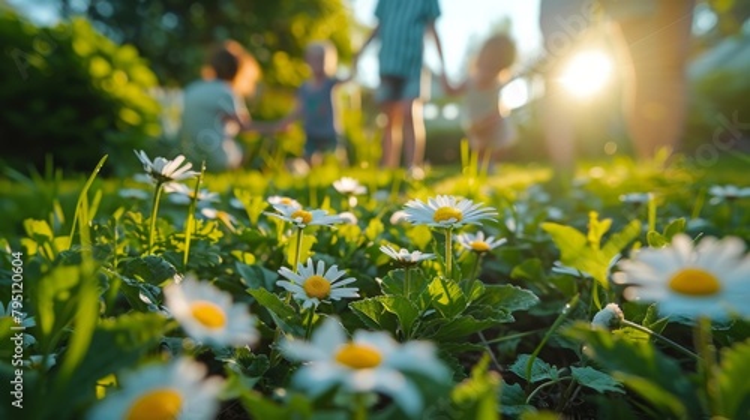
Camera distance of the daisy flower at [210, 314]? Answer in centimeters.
42.6 cm
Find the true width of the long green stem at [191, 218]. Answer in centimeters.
0.4 cm
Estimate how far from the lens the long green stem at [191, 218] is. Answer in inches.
21.2 in
